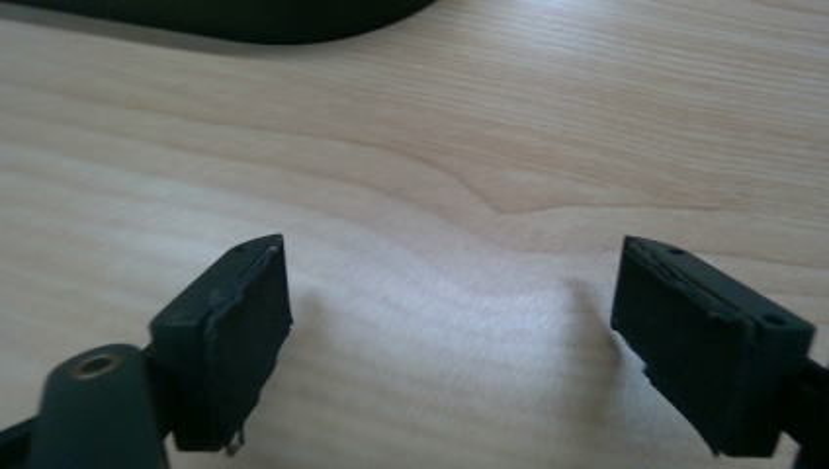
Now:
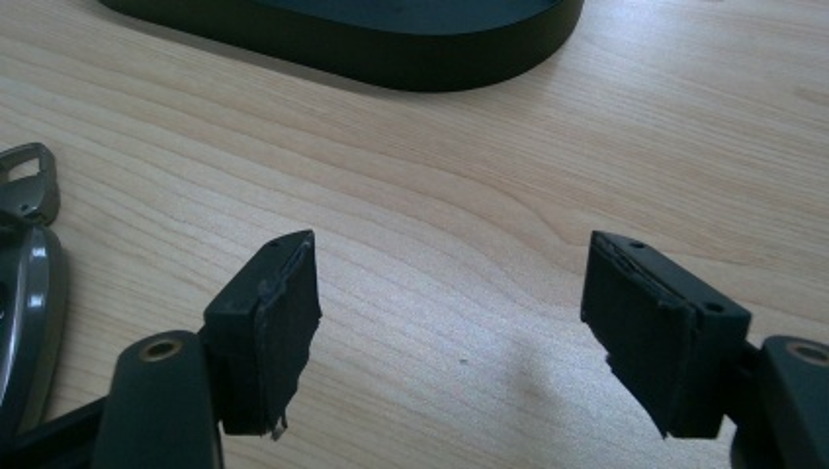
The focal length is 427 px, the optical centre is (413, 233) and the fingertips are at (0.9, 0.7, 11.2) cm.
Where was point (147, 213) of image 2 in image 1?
out of view
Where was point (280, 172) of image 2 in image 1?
[123, 170]
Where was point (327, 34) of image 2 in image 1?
out of view
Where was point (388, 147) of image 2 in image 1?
[263, 119]
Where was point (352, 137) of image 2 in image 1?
[216, 112]
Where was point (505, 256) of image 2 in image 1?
[424, 241]
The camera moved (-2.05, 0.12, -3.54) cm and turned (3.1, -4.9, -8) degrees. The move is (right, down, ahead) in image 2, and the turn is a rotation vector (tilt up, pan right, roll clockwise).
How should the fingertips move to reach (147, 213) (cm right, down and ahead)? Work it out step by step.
Same point in image 1: out of view, so can't triangulate
Depth by eye ≈ 16.5 cm
Right of the camera = (x − centre x) × depth ÷ focal length = (147 − 413) × 16.5 ÷ 427 = -10.3 cm
Down from the camera = (y − centre y) × depth ÷ focal length = (213 − 233) × 16.5 ÷ 427 = -0.8 cm
From the fingertips = (right, down, depth) − fingertips = (-10.3, -0.8, 16.5) − (0.9, 0.7, 11.2) = (-11.2, -1.5, 5.3) cm
If I closed now, would that point be between the fingertips? no
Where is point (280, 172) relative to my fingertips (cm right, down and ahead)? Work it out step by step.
Same point in image 1: (123, 170)
Lens distortion: small
Corrected for the turn = (123, 170) rotated by (-3.1, 4.9, 8) degrees = (185, 161)
Shift in x = 185 − 280 = -95 px
Pixels from centre = 185 − 413 = -228 px
Depth = (focal length × move right − pixels from centre × move ahead) ÷ shift = (427 × (-2.05) − (-228) × (-3.54)) ÷ (-95) = (-875.35 − 807.12) ÷ (-95) = -1682.47 ÷ (-95) = 17.7 cm
Right of the camera = (x − centre x) × depth ÷ focal length = (280 − 413) × 17.7 ÷ 427 = -5.5 cm
Down from the camera = (y − centre y) × depth ÷ focal length = (172 − 233) × 17.7 ÷ 427 = -2.5 cm
From the fingertips = (right, down, depth) − fingertips = (-5.5, -2.5, 17.7) − (0.9, 0.7, 11.2) = (-6.4, -3.2, 6.5) cm
If I closed now, would that point be between the fingertips? no
